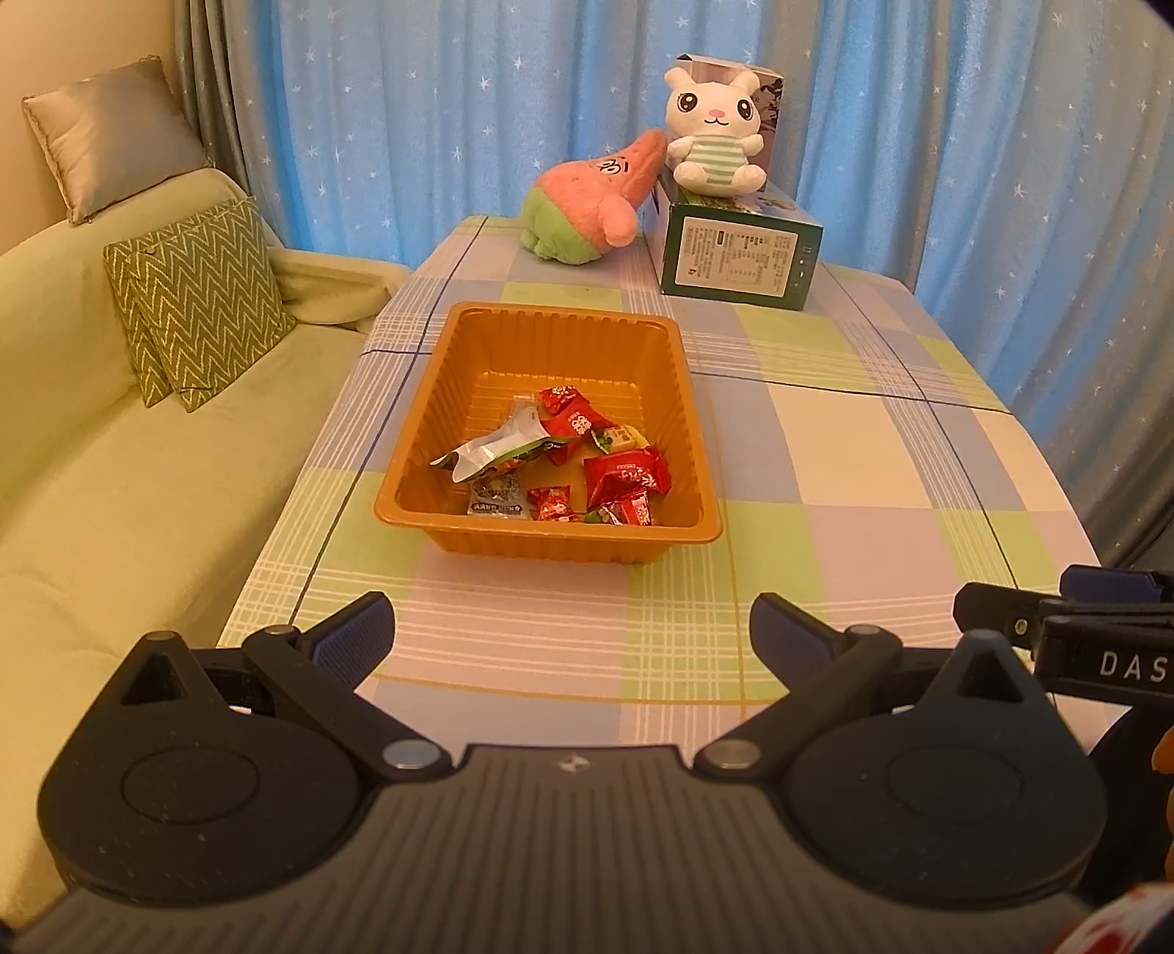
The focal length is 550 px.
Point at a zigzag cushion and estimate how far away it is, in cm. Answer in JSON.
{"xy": [205, 296], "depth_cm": 94.9}
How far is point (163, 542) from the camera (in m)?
0.740
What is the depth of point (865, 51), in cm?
66.2
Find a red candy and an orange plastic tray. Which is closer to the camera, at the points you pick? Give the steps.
Red candy: pixel (613, 475), depth: about 40.6 cm
Orange plastic tray: pixel (495, 352), depth: about 52.6 cm
Compare the depths: 40.6 < 52.6
Closer to the camera: red candy
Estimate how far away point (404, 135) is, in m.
1.035
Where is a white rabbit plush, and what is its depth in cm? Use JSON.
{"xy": [715, 120], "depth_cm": 56.8}
